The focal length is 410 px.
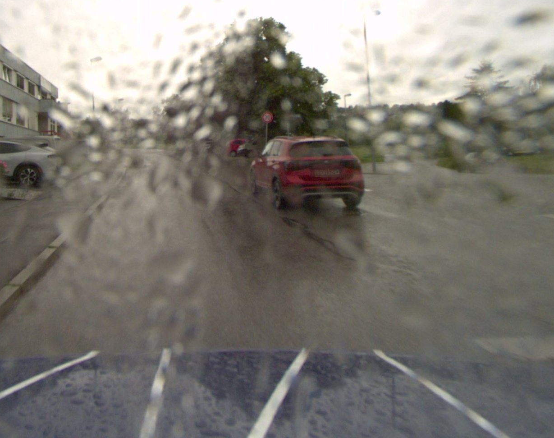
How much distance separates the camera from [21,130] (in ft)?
100

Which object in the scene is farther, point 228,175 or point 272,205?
point 228,175

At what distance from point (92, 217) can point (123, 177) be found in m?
11.1

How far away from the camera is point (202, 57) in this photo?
38566 mm

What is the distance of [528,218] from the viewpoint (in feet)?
29.6

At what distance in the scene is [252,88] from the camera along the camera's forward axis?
25.5m

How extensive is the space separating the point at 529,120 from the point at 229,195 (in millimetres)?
62119

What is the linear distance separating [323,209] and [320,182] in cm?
46

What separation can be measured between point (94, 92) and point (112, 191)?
49.2ft

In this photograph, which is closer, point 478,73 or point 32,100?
point 32,100

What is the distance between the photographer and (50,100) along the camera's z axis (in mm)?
36154

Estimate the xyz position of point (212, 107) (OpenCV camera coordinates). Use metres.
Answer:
(-5.02, -8.56, 30.96)

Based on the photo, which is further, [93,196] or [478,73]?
[478,73]

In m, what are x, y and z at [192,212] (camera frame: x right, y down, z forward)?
(-2.01, -0.11, 9.55)

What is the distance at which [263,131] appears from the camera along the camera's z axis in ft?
84.8

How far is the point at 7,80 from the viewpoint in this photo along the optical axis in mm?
27618

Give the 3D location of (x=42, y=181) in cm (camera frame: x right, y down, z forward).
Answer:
(-771, -108, 1219)

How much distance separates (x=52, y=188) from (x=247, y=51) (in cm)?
1648

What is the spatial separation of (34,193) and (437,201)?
36.2 ft

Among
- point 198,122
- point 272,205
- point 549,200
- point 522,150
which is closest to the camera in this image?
point 272,205

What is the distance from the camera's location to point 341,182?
776 cm

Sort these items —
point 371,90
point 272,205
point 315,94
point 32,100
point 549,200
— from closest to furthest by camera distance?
point 272,205 < point 549,200 < point 371,90 < point 315,94 < point 32,100

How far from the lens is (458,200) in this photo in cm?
1157
